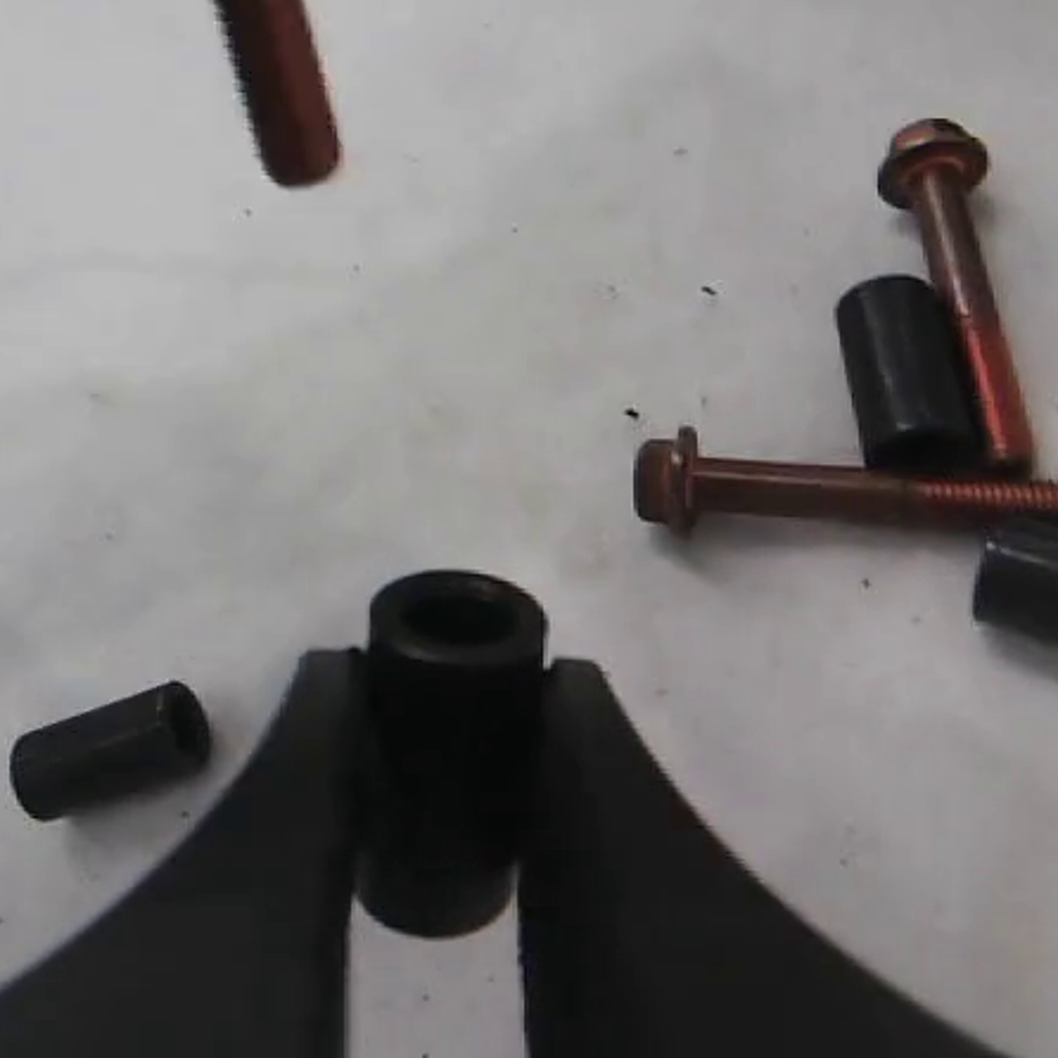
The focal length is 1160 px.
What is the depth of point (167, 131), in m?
0.36
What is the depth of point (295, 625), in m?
0.24
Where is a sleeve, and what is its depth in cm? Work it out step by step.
Position in the image: (454, 755)
Endpoints: (450, 936), (458, 571)
Size in pixels = √((458 - 450)² + (936 - 571)²) = 365 px
Actual size ≈ 3.6 cm
Distance = focal length · actual size / size in pixels = 1160 · 3.6 / 365 = 11.4 cm
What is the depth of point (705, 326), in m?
0.24
